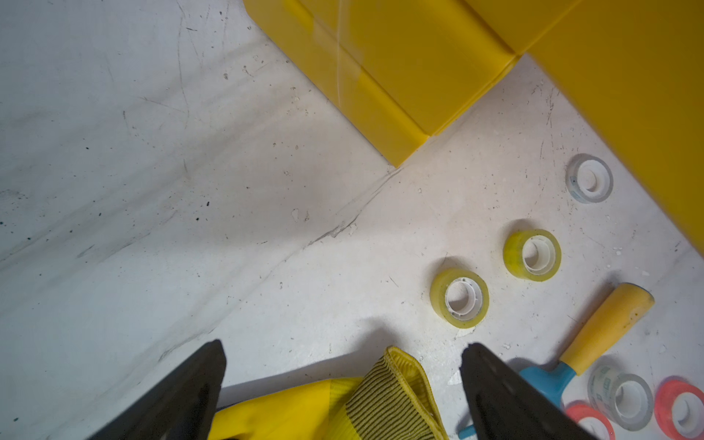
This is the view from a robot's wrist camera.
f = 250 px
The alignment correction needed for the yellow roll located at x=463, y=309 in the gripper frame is 0.110 meters to the right and 0.090 meters down.
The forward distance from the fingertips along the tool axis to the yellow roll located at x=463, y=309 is 0.109 meters.
